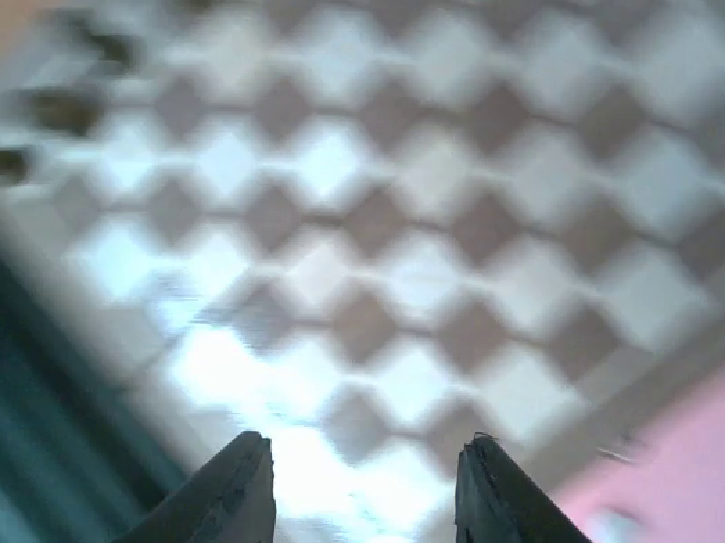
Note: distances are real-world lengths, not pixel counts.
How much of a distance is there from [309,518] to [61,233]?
160mm

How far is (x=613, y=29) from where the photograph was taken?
0.657ft

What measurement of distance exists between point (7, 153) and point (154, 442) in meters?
0.141

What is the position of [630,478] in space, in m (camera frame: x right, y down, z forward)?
(0.116, 0.090, 0.233)

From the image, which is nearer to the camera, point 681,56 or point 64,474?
point 681,56

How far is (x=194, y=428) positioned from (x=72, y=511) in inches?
3.32

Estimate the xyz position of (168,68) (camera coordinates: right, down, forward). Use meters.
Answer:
(-0.079, -0.083, 0.220)

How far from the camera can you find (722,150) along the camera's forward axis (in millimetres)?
200

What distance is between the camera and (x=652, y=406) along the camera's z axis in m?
0.210

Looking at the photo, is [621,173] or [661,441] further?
[661,441]

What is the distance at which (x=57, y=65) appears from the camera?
0.739 feet

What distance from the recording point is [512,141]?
20.7cm

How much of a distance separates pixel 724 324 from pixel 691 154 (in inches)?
2.60

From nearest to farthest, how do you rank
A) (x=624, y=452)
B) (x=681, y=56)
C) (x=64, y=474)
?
1. (x=681, y=56)
2. (x=624, y=452)
3. (x=64, y=474)

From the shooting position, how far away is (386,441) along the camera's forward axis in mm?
222

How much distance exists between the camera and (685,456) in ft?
0.755

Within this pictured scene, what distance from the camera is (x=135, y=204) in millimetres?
225

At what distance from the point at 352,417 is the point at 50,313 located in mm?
146

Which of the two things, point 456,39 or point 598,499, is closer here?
point 456,39

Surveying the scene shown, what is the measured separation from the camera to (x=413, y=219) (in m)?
0.213

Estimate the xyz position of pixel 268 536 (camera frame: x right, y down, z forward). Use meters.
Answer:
(-0.015, 0.043, 0.088)

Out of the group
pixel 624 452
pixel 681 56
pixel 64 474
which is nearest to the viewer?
pixel 681 56

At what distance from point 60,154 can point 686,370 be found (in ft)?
0.880
